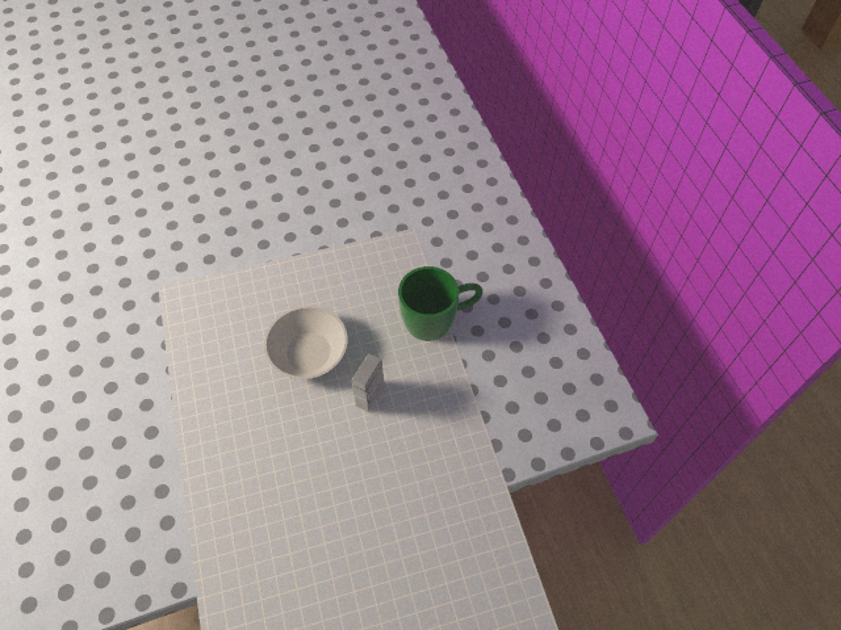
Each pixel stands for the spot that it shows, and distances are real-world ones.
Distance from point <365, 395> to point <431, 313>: 173 mm
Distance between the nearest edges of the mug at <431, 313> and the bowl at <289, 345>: 75 mm
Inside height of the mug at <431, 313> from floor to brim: 70 mm
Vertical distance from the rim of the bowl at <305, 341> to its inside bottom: 28 mm
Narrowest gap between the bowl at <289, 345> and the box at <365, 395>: 41 mm
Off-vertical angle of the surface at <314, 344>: 90°
